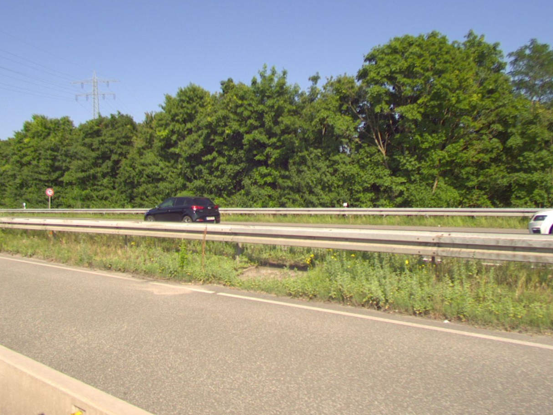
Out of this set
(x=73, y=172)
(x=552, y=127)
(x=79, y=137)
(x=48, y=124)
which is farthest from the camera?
(x=48, y=124)

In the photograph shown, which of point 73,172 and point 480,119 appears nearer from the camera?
point 480,119

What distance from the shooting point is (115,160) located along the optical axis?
3910 cm

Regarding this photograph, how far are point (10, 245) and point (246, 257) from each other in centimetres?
911

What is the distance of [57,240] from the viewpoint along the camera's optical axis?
1405 centimetres

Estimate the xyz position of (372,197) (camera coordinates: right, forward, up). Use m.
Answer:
(5.44, 26.73, 0.59)

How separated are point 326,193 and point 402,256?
19692 millimetres

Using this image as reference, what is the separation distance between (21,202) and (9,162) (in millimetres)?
5251

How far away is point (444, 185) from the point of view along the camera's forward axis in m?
25.1

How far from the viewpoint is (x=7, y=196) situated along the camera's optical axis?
52947mm

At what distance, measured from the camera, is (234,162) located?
3179 centimetres

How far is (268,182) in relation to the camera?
98.8 feet

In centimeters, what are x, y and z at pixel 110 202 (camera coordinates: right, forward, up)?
(-1541, 4070, 40)

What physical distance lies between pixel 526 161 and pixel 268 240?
22.6 meters

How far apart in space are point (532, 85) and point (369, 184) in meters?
11.4

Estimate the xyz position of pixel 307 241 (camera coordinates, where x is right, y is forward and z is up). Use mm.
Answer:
(532, 8126, -572)

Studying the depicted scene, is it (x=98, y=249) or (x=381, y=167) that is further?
(x=381, y=167)

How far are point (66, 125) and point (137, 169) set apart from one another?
16382mm

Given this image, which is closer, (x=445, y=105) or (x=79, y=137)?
(x=445, y=105)

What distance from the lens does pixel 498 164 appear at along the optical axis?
94.7ft

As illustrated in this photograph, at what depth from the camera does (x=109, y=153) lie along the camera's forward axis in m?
40.2

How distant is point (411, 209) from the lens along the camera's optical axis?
21303 mm

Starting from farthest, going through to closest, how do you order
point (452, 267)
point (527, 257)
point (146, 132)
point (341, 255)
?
point (146, 132)
point (341, 255)
point (452, 267)
point (527, 257)
